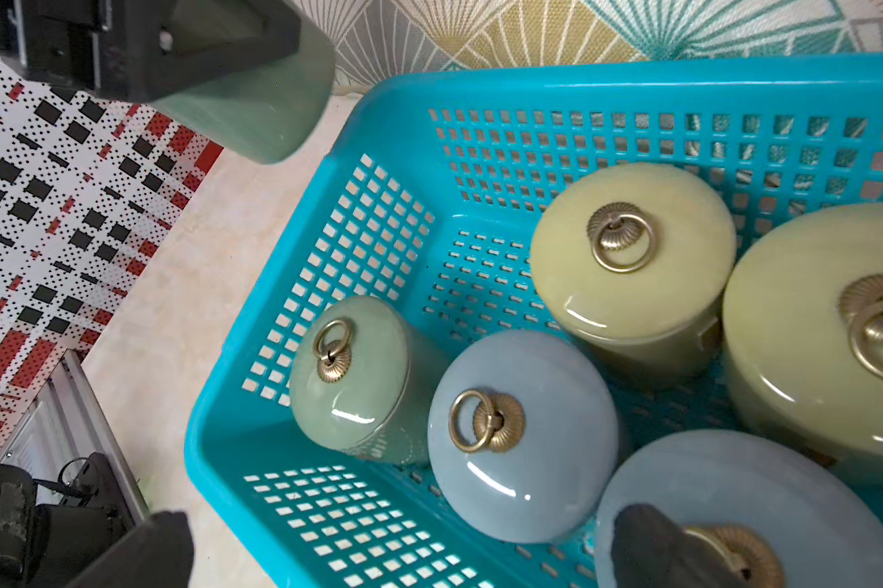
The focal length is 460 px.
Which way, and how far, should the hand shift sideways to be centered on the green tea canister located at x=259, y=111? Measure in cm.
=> left by 6.2 cm
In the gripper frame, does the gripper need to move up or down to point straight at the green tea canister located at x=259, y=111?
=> up
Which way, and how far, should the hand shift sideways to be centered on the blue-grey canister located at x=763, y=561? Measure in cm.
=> right by 10.2 cm
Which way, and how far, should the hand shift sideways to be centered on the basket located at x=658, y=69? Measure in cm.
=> right by 11.4 cm
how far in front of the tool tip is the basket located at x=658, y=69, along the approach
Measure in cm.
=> 15.8 cm
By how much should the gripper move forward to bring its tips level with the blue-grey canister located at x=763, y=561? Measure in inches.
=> 0.8 in
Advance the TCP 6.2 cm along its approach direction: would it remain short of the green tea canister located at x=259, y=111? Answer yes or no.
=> yes
